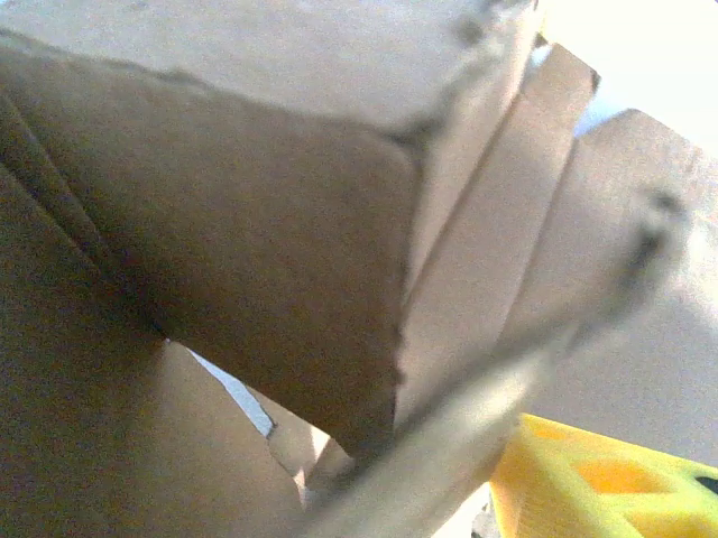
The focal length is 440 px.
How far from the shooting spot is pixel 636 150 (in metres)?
0.314

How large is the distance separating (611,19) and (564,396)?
1.133 feet

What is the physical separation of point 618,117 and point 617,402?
0.722 ft

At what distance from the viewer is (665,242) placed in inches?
11.03

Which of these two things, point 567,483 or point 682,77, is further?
point 682,77

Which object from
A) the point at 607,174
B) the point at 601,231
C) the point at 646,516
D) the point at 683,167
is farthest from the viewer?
the point at 683,167

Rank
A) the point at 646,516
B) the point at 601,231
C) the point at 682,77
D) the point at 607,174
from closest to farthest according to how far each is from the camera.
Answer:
the point at 646,516 → the point at 601,231 → the point at 607,174 → the point at 682,77

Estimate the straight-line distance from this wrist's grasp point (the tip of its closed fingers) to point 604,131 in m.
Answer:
0.317

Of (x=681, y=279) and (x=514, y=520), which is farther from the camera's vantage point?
(x=681, y=279)

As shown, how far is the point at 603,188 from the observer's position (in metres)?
0.286

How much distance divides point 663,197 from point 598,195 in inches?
2.25

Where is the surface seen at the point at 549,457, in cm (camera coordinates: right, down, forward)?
(3.1, 3.0, 6.9)

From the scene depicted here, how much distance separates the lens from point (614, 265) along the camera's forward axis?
0.260m

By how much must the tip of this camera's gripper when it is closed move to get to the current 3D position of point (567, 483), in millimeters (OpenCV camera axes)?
(30, -5, -31)

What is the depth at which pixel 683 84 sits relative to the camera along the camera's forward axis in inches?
14.38

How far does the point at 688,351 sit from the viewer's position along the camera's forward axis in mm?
248

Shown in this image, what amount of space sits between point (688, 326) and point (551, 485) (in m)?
0.256

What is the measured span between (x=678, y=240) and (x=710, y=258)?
0.082 feet

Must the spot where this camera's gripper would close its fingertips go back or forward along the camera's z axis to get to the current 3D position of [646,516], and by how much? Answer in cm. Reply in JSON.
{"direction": "back", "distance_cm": 3.5}

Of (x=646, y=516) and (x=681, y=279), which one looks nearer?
(x=646, y=516)

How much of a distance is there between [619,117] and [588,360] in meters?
0.205

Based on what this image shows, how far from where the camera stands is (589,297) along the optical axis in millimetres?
246

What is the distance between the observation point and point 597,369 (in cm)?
22.9

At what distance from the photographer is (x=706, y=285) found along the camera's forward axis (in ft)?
0.899

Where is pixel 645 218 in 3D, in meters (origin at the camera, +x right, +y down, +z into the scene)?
(0.191, -0.034, 0.285)

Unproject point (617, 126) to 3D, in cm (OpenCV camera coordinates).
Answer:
(19.5, -10.7, 32.2)
